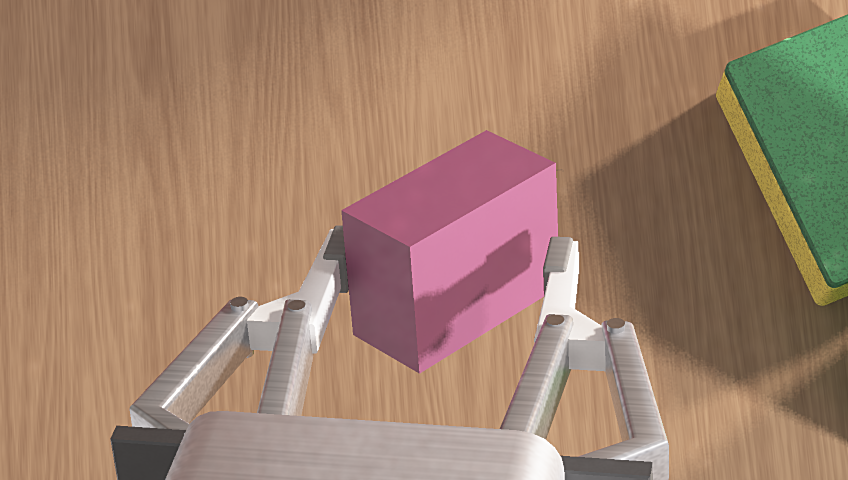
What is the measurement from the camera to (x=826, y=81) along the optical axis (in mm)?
942

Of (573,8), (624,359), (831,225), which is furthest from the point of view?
(573,8)

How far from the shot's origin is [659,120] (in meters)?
0.975

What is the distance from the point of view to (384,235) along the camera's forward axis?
1.941 feet

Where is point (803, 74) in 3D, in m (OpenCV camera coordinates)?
(0.153, -0.067, 0.943)

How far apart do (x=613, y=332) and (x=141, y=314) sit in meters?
0.412

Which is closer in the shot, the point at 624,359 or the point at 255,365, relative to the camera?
the point at 624,359

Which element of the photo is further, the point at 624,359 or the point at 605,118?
the point at 605,118

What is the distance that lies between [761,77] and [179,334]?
10.16 inches

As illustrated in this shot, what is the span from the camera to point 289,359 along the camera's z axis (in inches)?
22.42

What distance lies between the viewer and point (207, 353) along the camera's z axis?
0.576 metres

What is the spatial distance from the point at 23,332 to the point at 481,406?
18.9 centimetres

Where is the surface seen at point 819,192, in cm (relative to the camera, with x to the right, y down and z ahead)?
(15.8, -1.9, 93.0)

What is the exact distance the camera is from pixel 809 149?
36.79 inches

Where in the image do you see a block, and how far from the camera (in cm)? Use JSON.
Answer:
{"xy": [450, 249], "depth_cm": 59.7}

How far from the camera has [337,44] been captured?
3.227ft

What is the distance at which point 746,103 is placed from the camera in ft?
3.083

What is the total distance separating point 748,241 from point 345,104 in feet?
0.580
